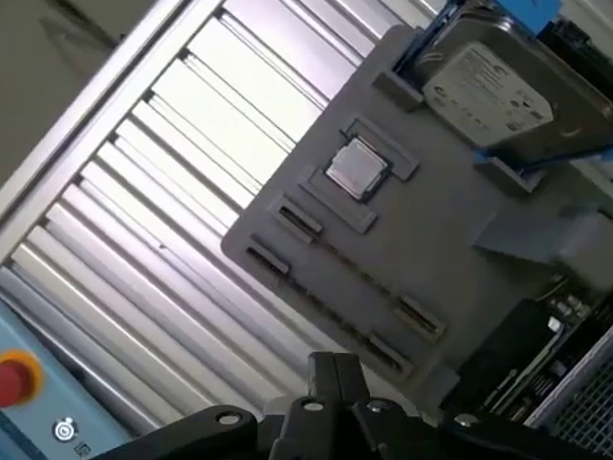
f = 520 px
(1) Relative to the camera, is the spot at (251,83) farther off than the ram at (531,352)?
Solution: Yes.
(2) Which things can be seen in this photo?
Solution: A hard drive, a processor chip, memory sticks, a grey tray, conveyor rollers, a red button and a black gripper are in view.
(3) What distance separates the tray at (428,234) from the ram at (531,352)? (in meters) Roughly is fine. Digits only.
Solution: 0.11
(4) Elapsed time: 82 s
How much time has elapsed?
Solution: 82 seconds have elapsed.
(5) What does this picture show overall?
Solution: A gripper's view of a grey tray holding computer parts on a metal roller conveyor.
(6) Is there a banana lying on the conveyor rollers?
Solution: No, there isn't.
